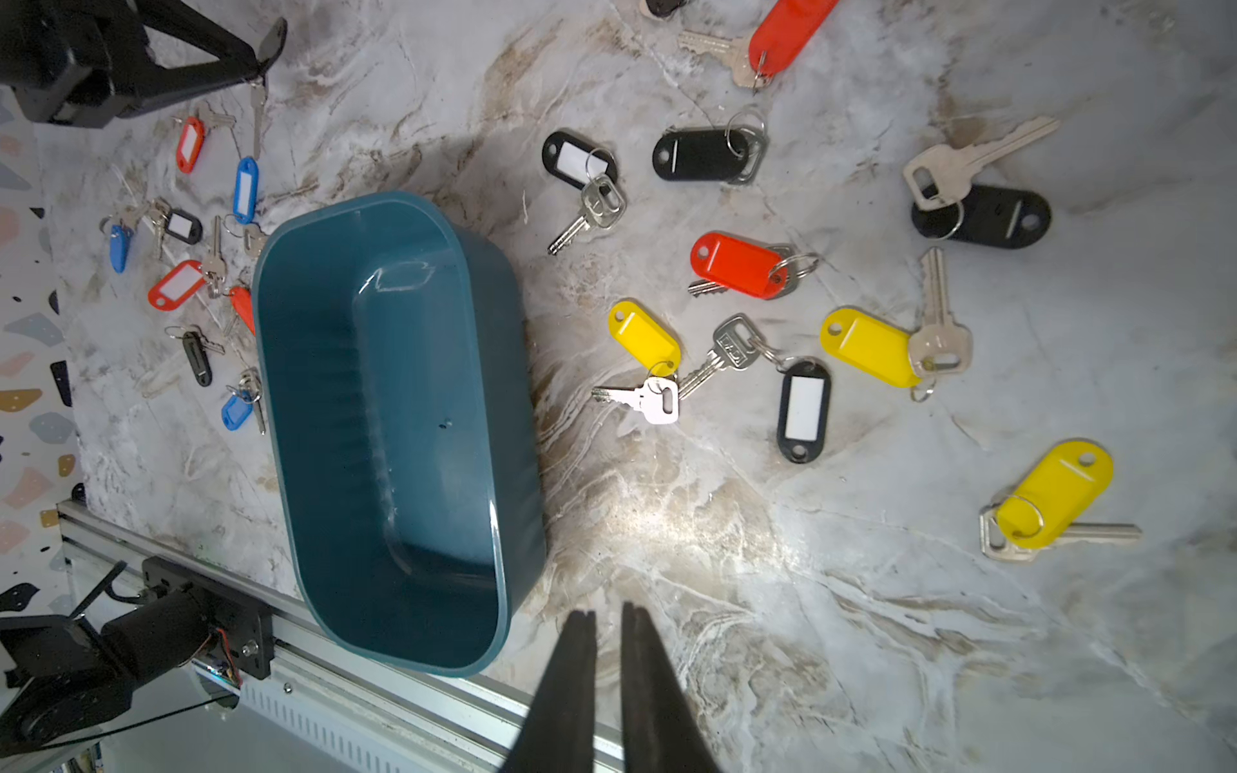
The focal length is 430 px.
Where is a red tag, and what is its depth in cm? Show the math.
Location: (732, 261)
Edge pixels: (692, 250), (787, 280)
Span in the image = √((787 - 692)² + (280 - 250)²) = 100 px
Physical span ≈ 4.9 cm
Depth = focal length × physical span / span in the image = 430 × 4.9 / 100 = 21.1 cm
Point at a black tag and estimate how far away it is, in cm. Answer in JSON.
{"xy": [1007, 218], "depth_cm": 17.9}
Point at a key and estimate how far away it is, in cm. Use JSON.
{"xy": [938, 347], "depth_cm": 19.3}
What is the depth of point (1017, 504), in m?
0.19
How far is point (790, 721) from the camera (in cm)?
24.0
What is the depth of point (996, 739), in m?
0.20
